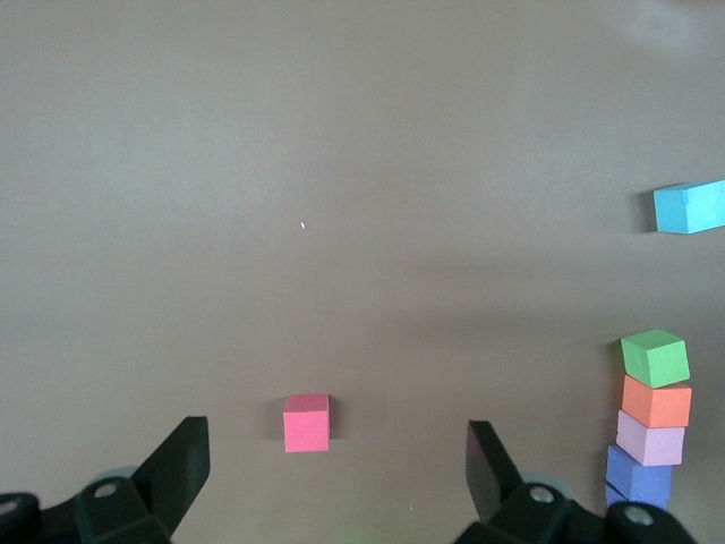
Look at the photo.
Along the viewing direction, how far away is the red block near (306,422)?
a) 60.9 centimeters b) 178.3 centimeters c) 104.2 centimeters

a

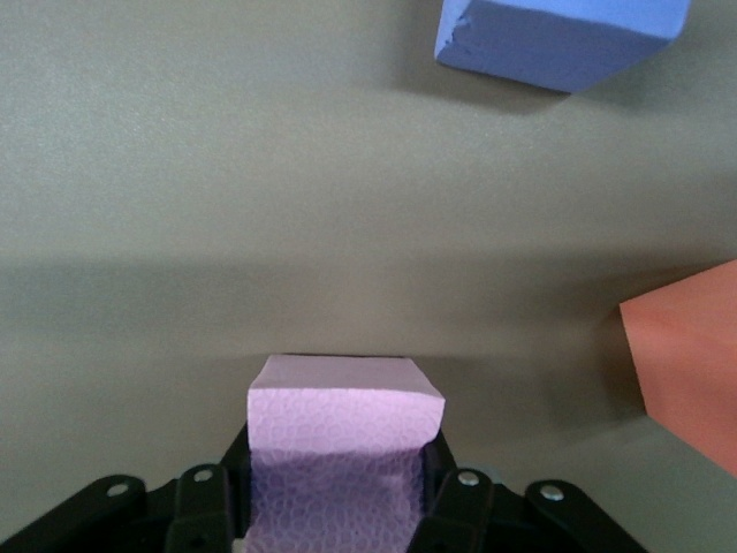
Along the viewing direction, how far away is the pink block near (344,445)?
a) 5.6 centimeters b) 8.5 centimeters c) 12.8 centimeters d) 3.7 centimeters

c

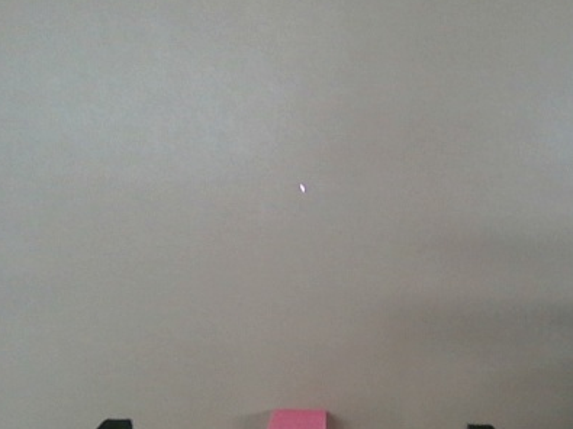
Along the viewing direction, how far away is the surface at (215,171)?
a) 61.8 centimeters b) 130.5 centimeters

a

